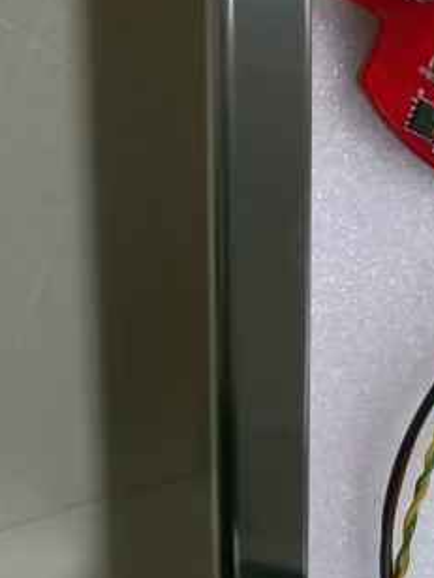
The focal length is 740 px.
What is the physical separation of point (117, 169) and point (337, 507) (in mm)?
71

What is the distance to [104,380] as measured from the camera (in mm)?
117

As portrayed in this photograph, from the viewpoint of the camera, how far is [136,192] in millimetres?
114

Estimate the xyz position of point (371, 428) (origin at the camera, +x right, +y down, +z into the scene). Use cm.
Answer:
(2.8, 2.5, 13.4)

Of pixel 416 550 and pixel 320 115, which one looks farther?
pixel 416 550

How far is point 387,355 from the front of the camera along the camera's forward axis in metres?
0.131

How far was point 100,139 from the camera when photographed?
11.0cm

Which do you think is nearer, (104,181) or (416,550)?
(104,181)

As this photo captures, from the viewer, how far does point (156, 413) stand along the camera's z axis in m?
0.122

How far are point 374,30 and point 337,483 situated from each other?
0.078m

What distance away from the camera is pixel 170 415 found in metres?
0.123

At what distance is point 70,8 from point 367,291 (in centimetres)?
6.5

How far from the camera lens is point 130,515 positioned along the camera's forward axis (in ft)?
0.404

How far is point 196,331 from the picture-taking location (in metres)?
0.122

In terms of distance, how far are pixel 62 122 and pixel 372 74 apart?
48 millimetres

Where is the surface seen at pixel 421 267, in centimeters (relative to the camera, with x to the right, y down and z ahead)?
(3.7, -0.4, 13.1)

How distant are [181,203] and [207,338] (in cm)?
2.3

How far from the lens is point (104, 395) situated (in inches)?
4.62

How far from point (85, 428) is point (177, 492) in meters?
0.021

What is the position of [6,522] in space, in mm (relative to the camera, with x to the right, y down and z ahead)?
(-31, 35, 114)

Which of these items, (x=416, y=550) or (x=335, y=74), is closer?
(x=335, y=74)
